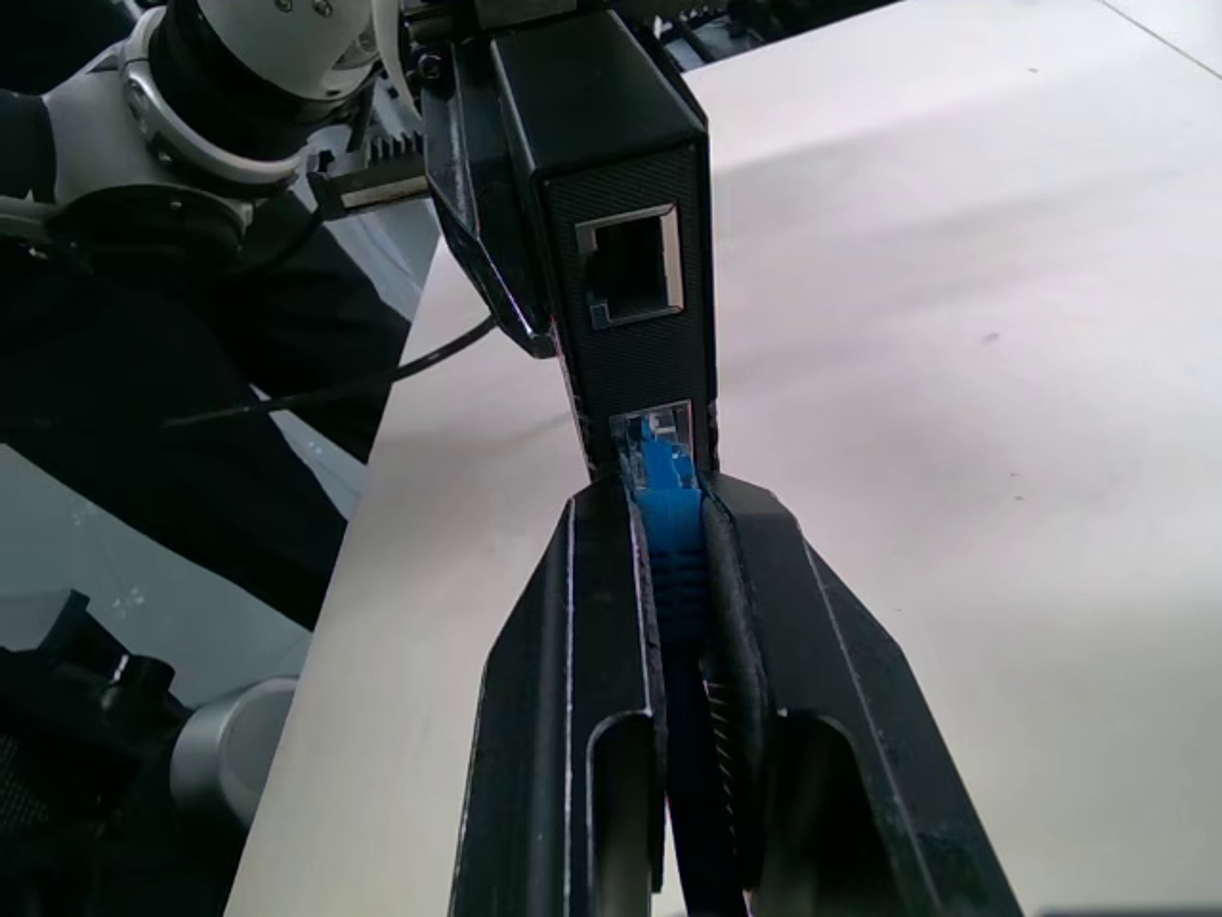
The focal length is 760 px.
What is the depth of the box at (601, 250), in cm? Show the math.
Physical size ≈ 1.9 cm
Endpoints: (543, 262), (708, 230)
Size in pixels = √((708 - 543)² + (262 - 230)²) = 168 px
Distance from the camera = focal length × physical size / size in pixels = 760 × 1.9 / 168 = 8.6 cm
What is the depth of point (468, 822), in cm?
5.7
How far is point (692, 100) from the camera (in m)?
0.088
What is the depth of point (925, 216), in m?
0.313
